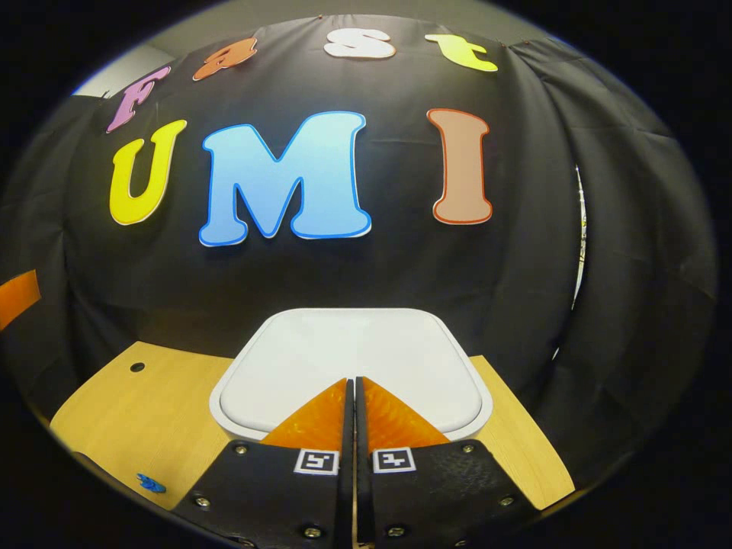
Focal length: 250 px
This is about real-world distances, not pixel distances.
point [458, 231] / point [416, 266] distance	13 cm
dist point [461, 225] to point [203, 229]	54 cm
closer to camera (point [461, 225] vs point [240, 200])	Point [240, 200]
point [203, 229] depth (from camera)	42 cm
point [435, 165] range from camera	43 cm
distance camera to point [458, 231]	48 cm
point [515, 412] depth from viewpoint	38 cm
